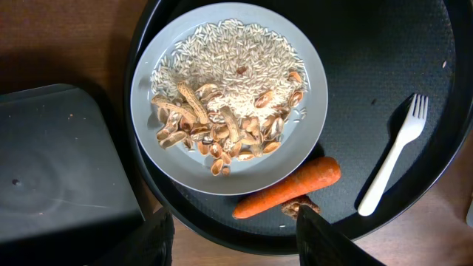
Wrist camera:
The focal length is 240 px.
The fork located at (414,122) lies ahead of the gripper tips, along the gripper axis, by 6.8 in.
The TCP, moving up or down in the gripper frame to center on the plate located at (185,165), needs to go 2.9 in down.
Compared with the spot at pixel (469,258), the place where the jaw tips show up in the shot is higher.
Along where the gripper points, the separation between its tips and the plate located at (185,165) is 5.7 in.
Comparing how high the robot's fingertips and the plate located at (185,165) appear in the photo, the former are lower.
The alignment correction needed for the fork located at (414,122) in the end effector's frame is 7.8 in right and 1.3 in down.
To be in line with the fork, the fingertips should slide 7.8 in right.
